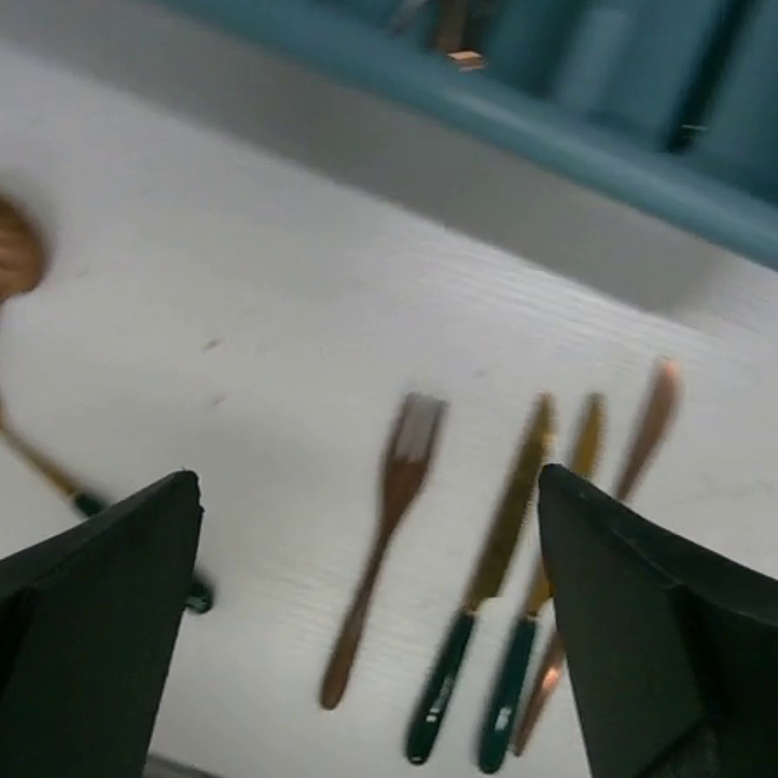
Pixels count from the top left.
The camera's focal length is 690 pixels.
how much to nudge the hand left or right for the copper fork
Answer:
right: 0.6 cm
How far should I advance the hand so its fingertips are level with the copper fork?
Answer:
roughly 9.2 cm
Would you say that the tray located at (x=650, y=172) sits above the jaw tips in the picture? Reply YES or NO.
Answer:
YES
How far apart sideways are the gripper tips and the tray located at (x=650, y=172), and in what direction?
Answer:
right: 9.4 cm
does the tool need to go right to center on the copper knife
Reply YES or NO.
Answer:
YES
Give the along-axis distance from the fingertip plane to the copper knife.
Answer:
roughly 11.9 cm
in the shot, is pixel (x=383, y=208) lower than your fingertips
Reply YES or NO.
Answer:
NO
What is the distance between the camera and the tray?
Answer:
roughly 23.4 cm
